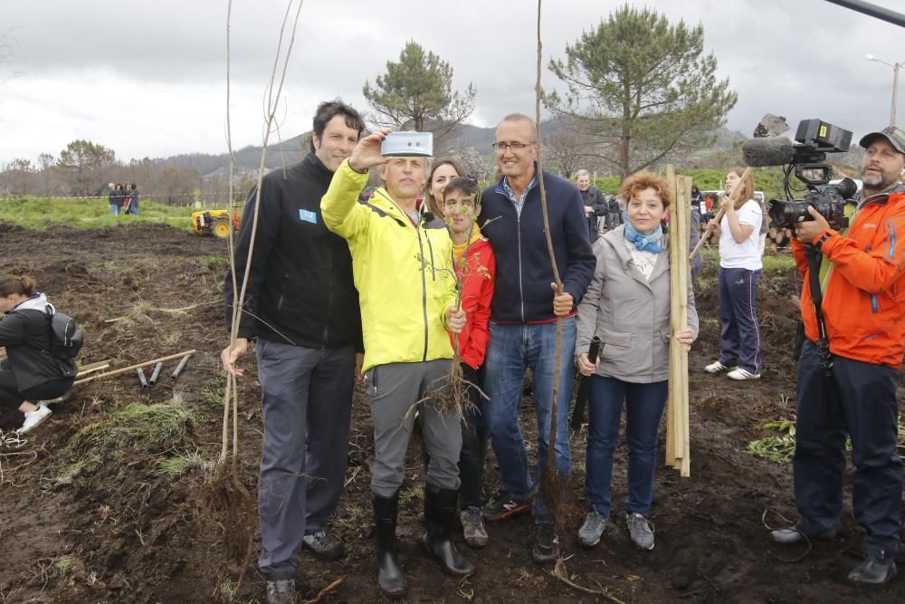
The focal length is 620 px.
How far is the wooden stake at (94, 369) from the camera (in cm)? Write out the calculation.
Opposite edges: (76, 374), (109, 362)
Physical span ≈ 34.2 cm
Span in the image = sqrt((109 - 76)^2 + (374 - 362)^2) = 35 px
Distance = focal length * physical span / span in the image = 620 * 34.2 / 35 = 605.8 cm
